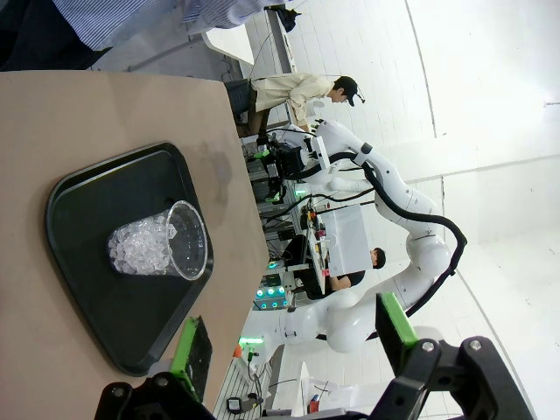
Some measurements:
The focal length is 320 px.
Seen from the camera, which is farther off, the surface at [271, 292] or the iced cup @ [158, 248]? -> The surface at [271, 292] lies farther out.
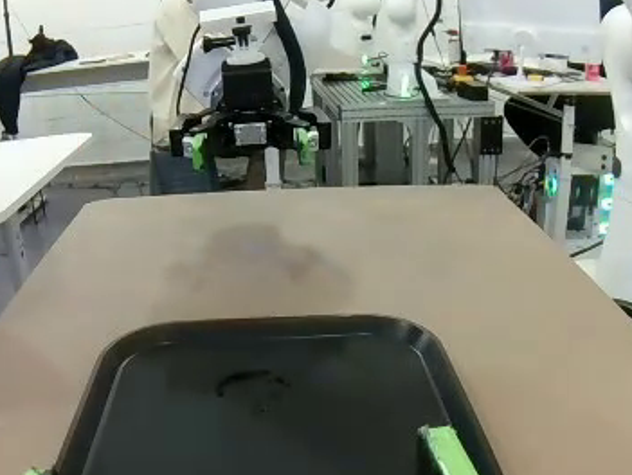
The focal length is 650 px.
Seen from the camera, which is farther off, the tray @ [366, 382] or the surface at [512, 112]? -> The surface at [512, 112] lies farther out.
